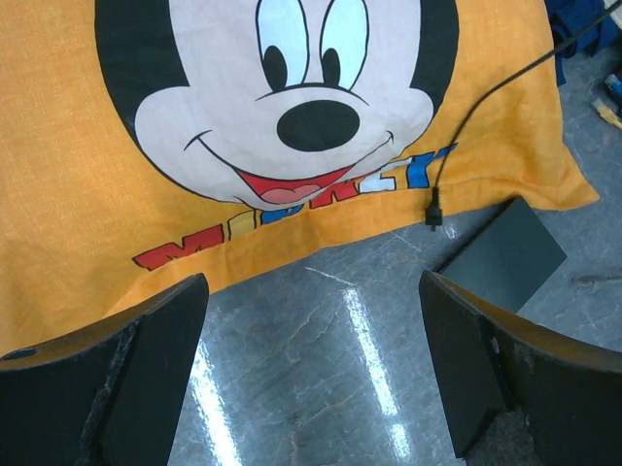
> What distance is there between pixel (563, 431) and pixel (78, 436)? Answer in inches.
3.5 inches
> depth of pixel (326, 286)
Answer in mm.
429 millimeters
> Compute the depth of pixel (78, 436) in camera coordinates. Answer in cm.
7.2 centimeters
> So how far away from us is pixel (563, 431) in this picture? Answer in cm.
6.3 centimeters
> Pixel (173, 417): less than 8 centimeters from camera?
No
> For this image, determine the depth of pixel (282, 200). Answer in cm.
33.5 centimeters
